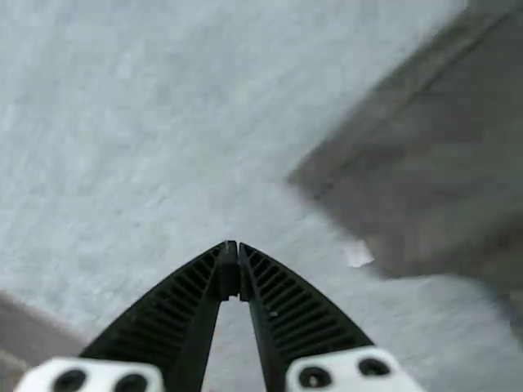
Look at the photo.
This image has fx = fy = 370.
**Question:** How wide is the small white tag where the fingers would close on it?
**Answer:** 1.5 cm.

